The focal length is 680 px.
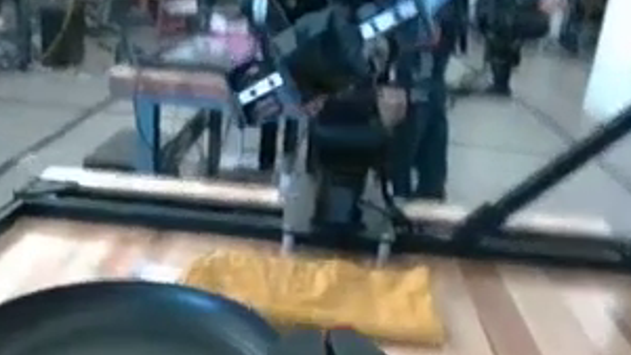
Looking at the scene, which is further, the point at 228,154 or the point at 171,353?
the point at 228,154

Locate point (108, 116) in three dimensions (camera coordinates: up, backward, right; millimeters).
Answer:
(411, -4601, -1410)

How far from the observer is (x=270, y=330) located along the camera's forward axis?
1.669 feet

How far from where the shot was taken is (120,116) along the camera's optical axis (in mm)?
4594

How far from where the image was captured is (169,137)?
1976mm

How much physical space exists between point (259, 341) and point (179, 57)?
5.374 ft

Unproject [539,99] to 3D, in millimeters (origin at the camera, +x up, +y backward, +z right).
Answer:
(479, -4437, 1399)

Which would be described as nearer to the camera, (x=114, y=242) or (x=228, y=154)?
(x=114, y=242)

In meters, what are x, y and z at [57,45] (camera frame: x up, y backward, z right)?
(0.950, -4.893, -1.858)

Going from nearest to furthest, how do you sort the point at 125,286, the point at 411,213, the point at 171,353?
1. the point at 171,353
2. the point at 125,286
3. the point at 411,213

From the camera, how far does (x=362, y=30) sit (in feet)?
1.983

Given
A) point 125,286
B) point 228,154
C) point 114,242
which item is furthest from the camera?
point 228,154

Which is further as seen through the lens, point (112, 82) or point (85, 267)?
point (112, 82)

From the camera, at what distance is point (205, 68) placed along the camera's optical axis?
1.894 metres

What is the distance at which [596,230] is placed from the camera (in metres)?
0.837

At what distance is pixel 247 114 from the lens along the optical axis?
2.019 ft

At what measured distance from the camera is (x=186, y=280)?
634 millimetres

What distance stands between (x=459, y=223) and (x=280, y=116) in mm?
277

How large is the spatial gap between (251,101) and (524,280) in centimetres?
34.8

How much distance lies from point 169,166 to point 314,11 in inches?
58.70

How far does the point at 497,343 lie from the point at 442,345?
5.1cm

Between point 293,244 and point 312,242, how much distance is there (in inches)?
0.86

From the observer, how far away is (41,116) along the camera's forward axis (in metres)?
4.480
